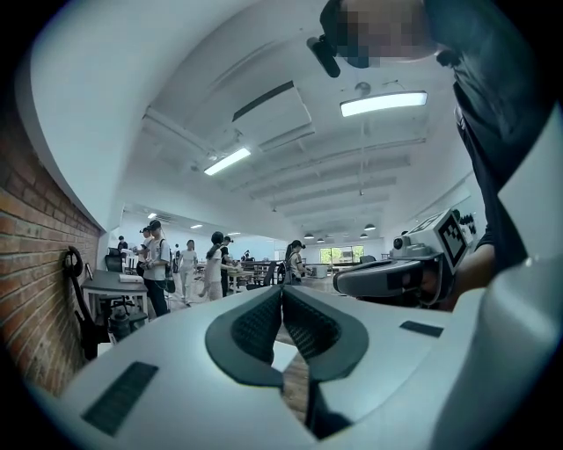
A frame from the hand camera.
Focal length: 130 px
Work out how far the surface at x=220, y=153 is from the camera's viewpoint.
About 188 cm from the camera.
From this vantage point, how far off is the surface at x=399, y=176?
It's about 335 cm away.
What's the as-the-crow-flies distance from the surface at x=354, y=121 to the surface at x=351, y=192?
Around 290 cm.
